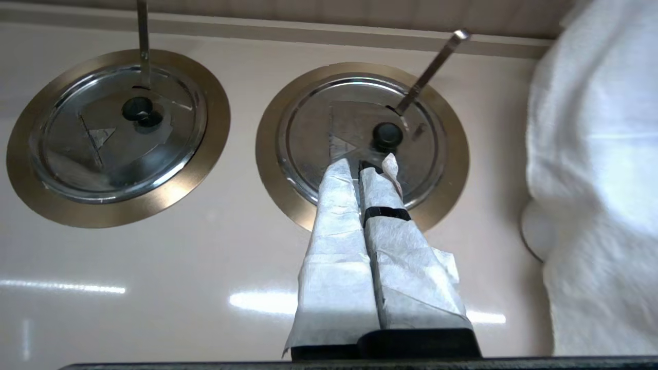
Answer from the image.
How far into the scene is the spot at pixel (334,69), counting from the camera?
It's about 54.0 centimetres away.
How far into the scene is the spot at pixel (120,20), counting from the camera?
It's about 55.0 centimetres away.
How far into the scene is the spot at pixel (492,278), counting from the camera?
It's about 40.1 centimetres away.
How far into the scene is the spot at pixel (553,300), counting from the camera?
It's about 34.2 centimetres away.
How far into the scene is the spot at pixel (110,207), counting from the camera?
It's about 42.2 centimetres away.
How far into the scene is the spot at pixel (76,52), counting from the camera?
It's about 53.8 centimetres away.
